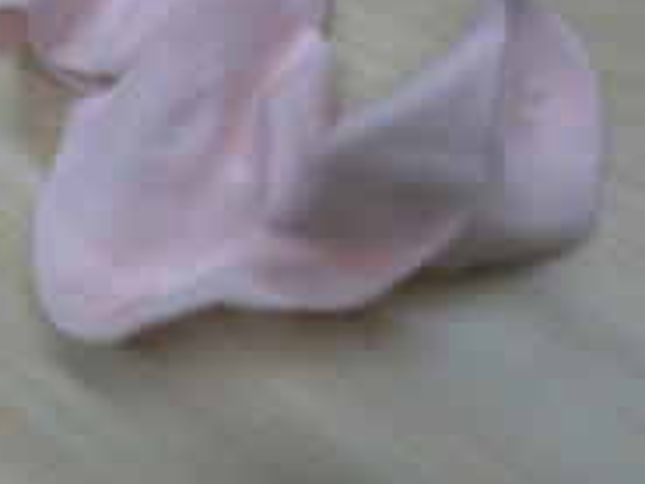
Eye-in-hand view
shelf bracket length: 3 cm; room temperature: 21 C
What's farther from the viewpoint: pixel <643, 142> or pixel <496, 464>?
pixel <643, 142>
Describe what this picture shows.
A blurry close-up shows a crumpled, pale pink piece of fabric lying on a light wood-grain surface.
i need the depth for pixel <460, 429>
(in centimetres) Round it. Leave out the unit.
16
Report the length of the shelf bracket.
3 cm
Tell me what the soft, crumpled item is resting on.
a light wood-grain surface
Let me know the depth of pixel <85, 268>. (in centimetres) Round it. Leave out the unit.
17
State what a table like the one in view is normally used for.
It is normally used as a flat surface for putting things on.
